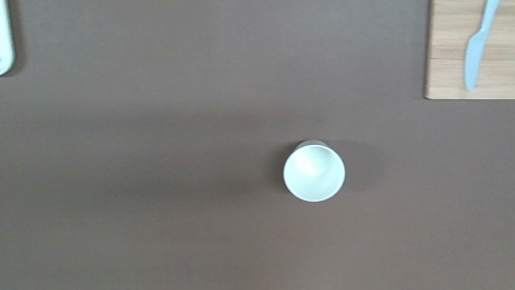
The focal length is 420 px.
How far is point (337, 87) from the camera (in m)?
0.598
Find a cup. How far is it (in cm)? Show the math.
Pixel: (313, 169)
Edge pixels: (292, 193), (334, 151)
Size in the image = √((334 - 292)² + (193 - 151)²) = 59 px
Real size ≈ 8.3 cm
Depth = focal length · real size / size in the image = 420 · 8.3 / 59 = 59.1 cm
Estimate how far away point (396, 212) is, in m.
0.647
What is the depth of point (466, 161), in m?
0.629
